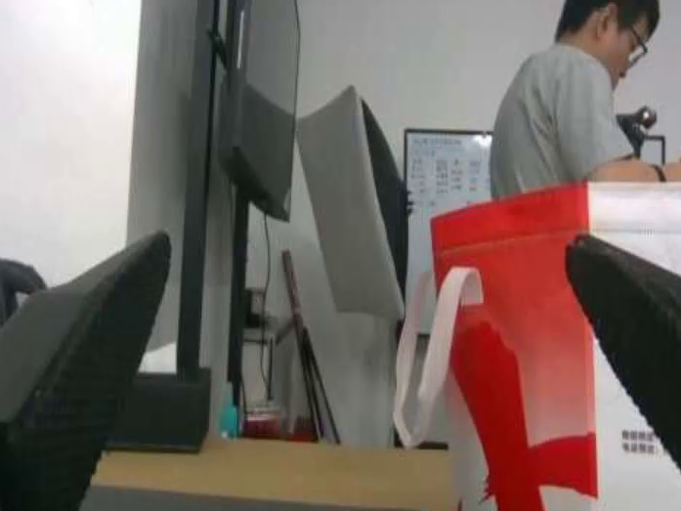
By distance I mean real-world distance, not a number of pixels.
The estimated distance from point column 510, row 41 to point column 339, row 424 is 2.28 m.
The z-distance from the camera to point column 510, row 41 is 3.23 m.
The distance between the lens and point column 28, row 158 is 0.87 m.
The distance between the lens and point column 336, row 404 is 3.19 m.
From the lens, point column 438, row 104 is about 3.23 m away.
